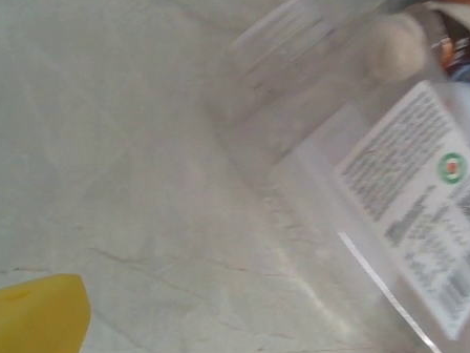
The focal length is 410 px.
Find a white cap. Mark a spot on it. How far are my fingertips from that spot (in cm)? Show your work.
Where the fingertips would meet: pixel (293, 296), depth ~ 9.3 cm
White cap: pixel (397, 43), depth ~ 19.1 cm
Ahead = object depth - fingertip depth = 19.1 - 9.3 = 9.8 cm
Right of the fingertips ~ 4.9 cm
Down from the fingertips ~ -8.0 cm
Distance = sqrt(ahead**2 + right**2 + down**2) = sqrt(9.8**2 + 4.9**2 + (-8.0)**2) = 13.6 cm
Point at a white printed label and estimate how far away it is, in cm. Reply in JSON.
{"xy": [415, 180], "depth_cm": 16.0}
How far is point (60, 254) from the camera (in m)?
0.149
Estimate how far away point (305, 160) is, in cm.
14.3
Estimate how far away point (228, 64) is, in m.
0.186
